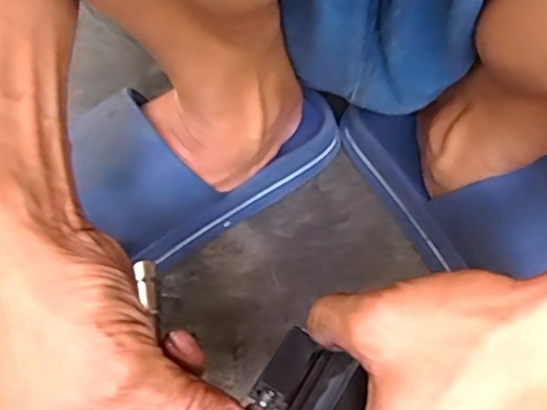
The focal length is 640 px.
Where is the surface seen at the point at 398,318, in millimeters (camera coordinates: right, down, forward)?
(46, 42, 229)

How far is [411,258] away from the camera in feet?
1.489

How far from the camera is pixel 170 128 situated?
0.419m

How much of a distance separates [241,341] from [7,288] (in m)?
0.207

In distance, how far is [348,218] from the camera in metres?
0.474

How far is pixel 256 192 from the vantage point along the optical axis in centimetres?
46.6

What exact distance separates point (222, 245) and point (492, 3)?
277 mm

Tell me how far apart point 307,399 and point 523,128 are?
180 millimetres

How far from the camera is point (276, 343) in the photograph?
0.412 metres

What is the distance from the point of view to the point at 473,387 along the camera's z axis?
21.7cm

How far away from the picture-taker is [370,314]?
23.3 cm

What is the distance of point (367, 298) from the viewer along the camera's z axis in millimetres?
237

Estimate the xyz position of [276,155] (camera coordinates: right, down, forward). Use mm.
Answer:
(3, -35, 475)

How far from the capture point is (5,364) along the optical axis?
0.230 m

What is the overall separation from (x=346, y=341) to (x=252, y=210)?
23.4 centimetres

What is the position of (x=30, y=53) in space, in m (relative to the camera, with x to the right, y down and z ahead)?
(-0.105, -0.065, 0.285)
